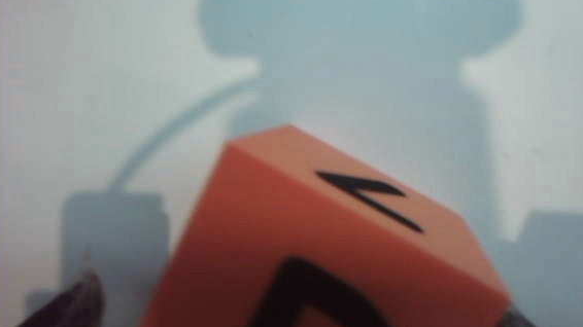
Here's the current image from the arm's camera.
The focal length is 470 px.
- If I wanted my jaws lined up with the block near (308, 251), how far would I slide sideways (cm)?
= right 0.6
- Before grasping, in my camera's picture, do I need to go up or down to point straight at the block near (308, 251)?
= up
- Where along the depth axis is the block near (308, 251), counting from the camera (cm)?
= 7.8
